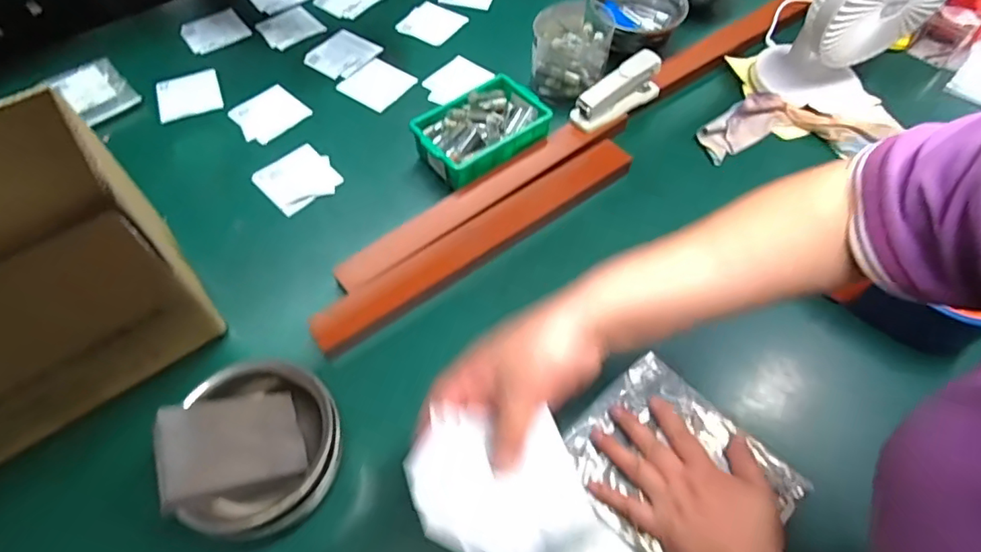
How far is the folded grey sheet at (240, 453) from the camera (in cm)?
40.9
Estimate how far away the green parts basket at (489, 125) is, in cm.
65.0
